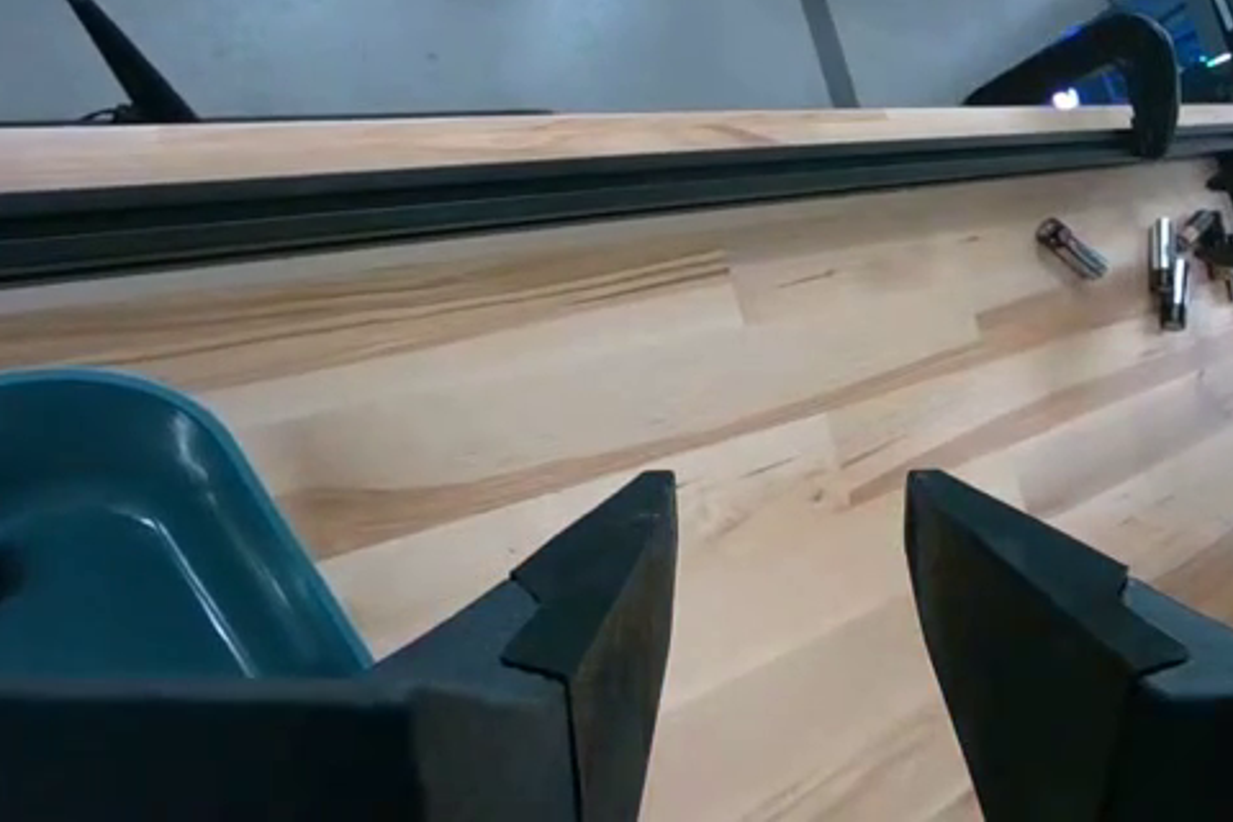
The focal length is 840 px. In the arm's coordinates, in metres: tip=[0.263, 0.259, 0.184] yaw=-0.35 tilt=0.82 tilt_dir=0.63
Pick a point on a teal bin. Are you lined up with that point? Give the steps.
Teal bin: at (86, 497)
Going straight down, the gripper lands at: (452, 580)
Error right in the picture ≈ -0.100 m
Error up in the picture ≈ 0.019 m
Picture right, in the arm's axes = (cos(yaw), sin(yaw)) = (cos(-0.35), sin(-0.35)) = (0.939, -0.343)
Picture up, in the arm's axes = (-sin(yaw), cos(yaw)) = (0.343, 0.939)
Move = error right · picture right + error up · picture up = -0.100 · (0.939, -0.343) + 0.019 · (0.343, 0.939) = (-0.087, 0.052) m
Goal = tip + move = (0.263, 0.259) + (-0.087, 0.052) = (0.176, 0.311) m
Distance to move = √((-0.087)² + 0.052²) = 0.101 m
Lined up (within 0.02 m)? 0.101 ≥ 0.02, so no
